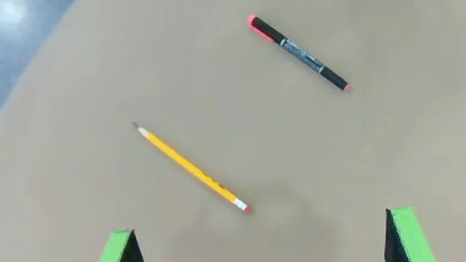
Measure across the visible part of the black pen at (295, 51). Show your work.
Real size: about 13.6 cm
Edges: (248, 18), (348, 88)
Apparent size = sqrt((348 - 248)^2 + (88 - 18)^2) = 122 px
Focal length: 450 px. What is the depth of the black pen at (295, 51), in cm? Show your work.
Distance from the camera = focal length * real size / apparent size = 450 * 13.6 / 122 = 50.2 cm
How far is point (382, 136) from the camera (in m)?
0.469
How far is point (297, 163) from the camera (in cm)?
46.9
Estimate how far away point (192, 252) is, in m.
0.456
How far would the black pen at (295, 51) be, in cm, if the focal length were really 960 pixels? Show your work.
Distance from the camera = focal length * real size / apparent size = 960 * 13.6 / 122 = 107.0 cm
